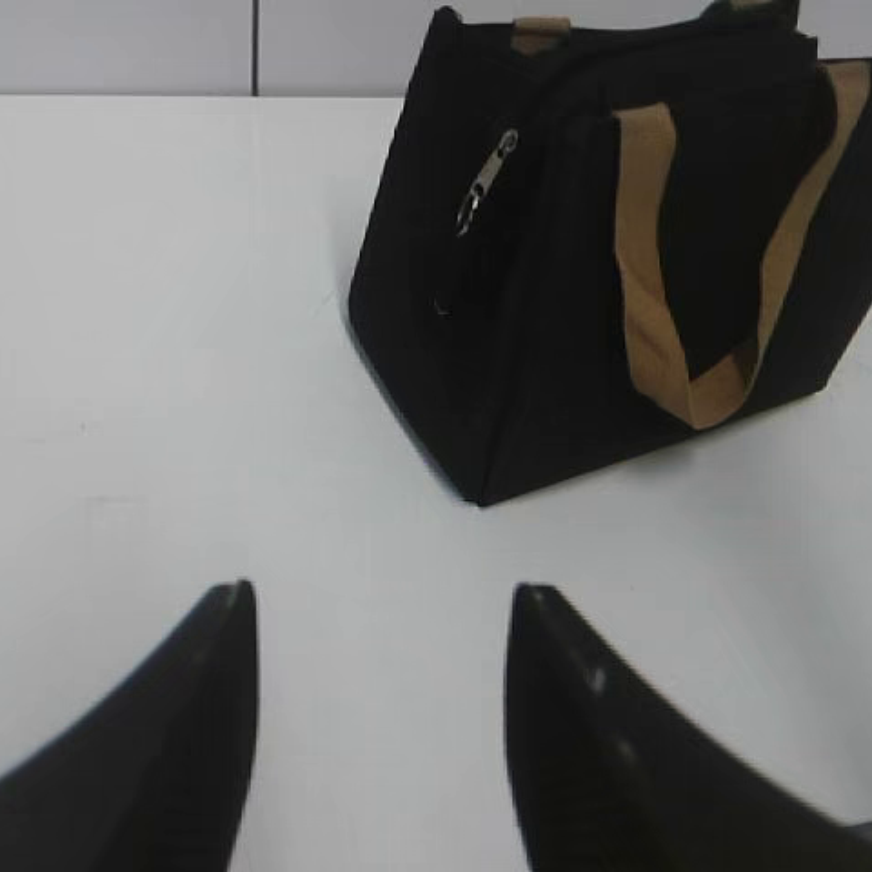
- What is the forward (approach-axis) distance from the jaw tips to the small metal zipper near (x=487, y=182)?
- Roughly 0.254 metres
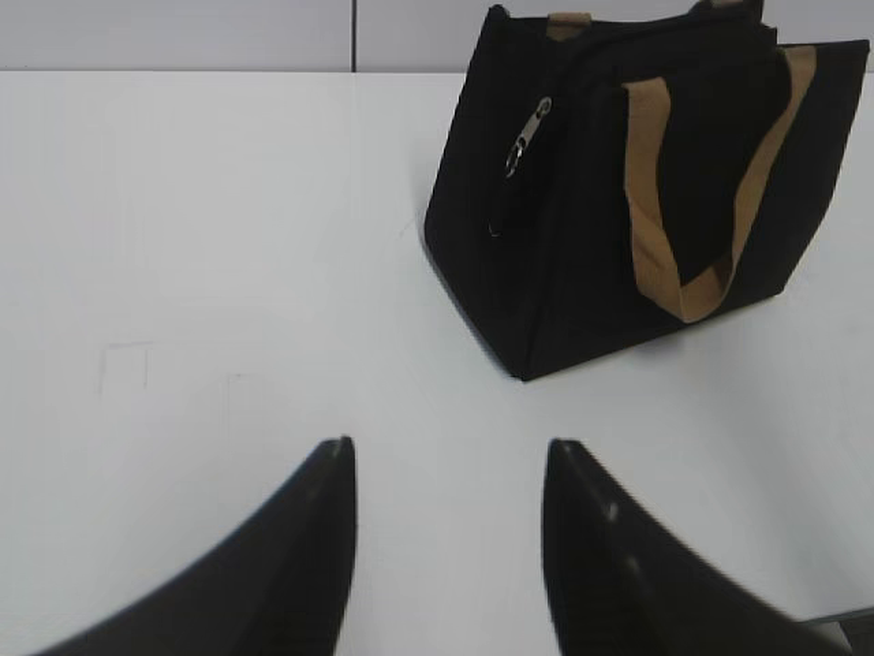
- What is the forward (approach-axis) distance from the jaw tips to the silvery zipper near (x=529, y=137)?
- Roughly 0.254 metres
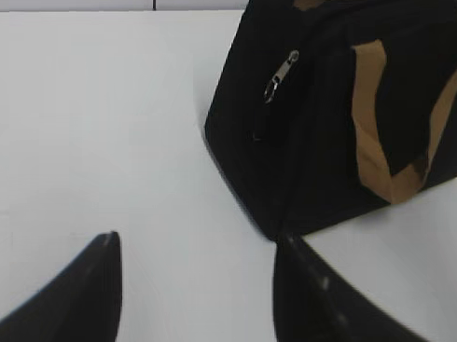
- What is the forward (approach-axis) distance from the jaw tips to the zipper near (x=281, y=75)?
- Roughly 0.229 metres
